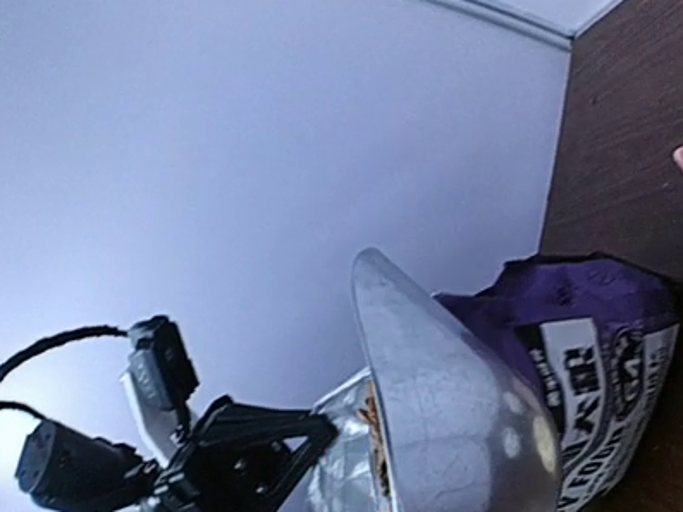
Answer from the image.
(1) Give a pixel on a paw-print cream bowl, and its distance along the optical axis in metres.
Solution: I don't see a paw-print cream bowl.
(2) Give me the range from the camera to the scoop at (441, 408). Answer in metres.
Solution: It's 0.10 metres away.
